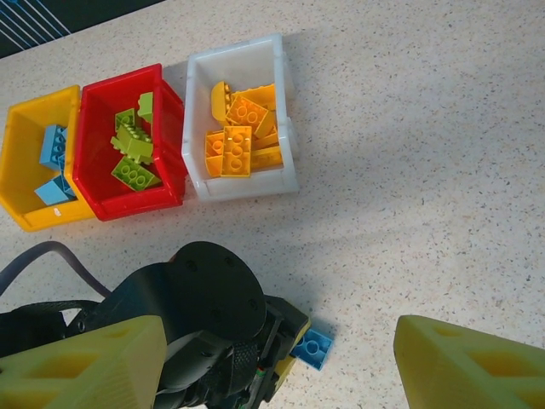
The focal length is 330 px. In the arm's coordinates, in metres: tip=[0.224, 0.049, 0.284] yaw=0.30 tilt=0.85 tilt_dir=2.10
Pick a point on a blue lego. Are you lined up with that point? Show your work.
Blue lego: pixel (312, 348)
Spot straight below the gripper: (345, 331)
Gap right in the image ≈ -0.032 m
Gap up in the image ≈ -0.016 m
Image right, in the arm's axes = (cos(yaw), sin(yaw)) = (cos(0.30), sin(0.30)) = (0.955, 0.296)
Image up, in the arm's axes = (-sin(yaw), cos(yaw)) = (-0.296, 0.955)
Move = gap right * image right + gap up * image up = -0.032 * (0.955, 0.296) + (-0.016) * (-0.296, 0.955) = (-0.026, -0.025) m
Goal = tip + move = (0.224, 0.049) + (-0.026, -0.025) = (0.198, 0.024) m
Length of the move = sqrt((-0.026)^2 + (-0.025)^2) = 0.036 m
Lined up (within 0.02 m)? 0.036 >= 0.02, so no
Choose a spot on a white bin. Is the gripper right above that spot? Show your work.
White bin: pixel (256, 63)
Spot straight below the gripper: (345, 331)
Gap right in the image ≈ -0.081 m
Gap up in the image ≈ 0.318 m
Image right, in the arm's axes = (cos(yaw), sin(yaw)) = (cos(0.30), sin(0.30)) = (0.955, 0.296)
Image up, in the arm's axes = (-sin(yaw), cos(yaw)) = (-0.296, 0.955)
Move = gap right * image right + gap up * image up = -0.081 * (0.955, 0.296) + 0.318 * (-0.296, 0.955) = (-0.171, 0.280) m
Goal = tip + move = (0.224, 0.049) + (-0.171, 0.280) = (0.053, 0.329) m
Length of the move = sqrt((-0.171)^2 + 0.280^2) = 0.328 m
Lined up (within 0.02 m)? 0.328 >= 0.02, so no
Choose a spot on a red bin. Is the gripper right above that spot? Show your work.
Red bin: pixel (112, 200)
Spot straight below the gripper: (345, 331)
Gap right in the image ≈ -0.271 m
Gap up in the image ≈ 0.155 m
Image right, in the arm's axes = (cos(yaw), sin(yaw)) = (cos(0.30), sin(0.30)) = (0.955, 0.296)
Image up, in the arm's axes = (-sin(yaw), cos(yaw)) = (-0.296, 0.955)
Move = gap right * image right + gap up * image up = -0.271 * (0.955, 0.296) + 0.155 * (-0.296, 0.955) = (-0.305, 0.068) m
Goal = tip + move = (0.224, 0.049) + (-0.305, 0.068) = (-0.081, 0.117) m
Length of the move = sqrt((-0.305)^2 + 0.068^2) = 0.312 m
Lined up (within 0.02 m)? 0.312 >= 0.02, so no
